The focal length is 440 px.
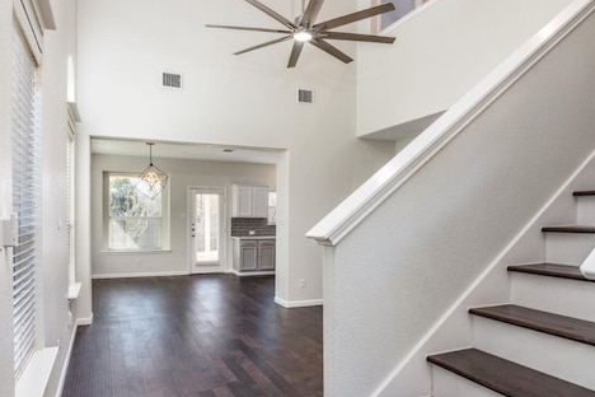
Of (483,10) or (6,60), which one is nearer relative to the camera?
(6,60)

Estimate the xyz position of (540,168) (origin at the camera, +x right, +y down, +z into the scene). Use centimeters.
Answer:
(131, -16, 228)

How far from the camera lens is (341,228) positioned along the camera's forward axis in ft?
5.93

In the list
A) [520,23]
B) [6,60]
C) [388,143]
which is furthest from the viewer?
[388,143]

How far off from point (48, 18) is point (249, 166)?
8.17 m

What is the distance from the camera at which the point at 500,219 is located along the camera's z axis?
2167mm

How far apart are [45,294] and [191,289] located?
18.5 ft

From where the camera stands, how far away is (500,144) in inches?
84.5

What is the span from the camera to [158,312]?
6.22 m

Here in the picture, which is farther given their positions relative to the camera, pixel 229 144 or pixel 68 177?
pixel 229 144

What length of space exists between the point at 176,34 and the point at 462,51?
11.5 ft

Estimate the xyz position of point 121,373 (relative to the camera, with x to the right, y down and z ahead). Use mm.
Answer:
(-1494, 1500, 3831)

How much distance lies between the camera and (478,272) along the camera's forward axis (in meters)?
2.11

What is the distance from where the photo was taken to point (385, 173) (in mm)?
1907

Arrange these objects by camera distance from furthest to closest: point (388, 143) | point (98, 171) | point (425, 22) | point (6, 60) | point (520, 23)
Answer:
point (98, 171)
point (388, 143)
point (425, 22)
point (520, 23)
point (6, 60)

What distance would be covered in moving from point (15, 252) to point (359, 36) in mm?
3453

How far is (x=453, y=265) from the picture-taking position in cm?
206

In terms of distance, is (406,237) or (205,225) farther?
(205,225)

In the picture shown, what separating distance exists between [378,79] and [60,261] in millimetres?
4550

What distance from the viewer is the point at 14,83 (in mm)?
2126

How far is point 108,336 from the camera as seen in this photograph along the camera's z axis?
5006 mm

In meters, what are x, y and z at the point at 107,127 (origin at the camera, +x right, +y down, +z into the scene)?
(-2.25, -0.83, 5.54)

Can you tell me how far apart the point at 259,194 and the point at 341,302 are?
8890mm
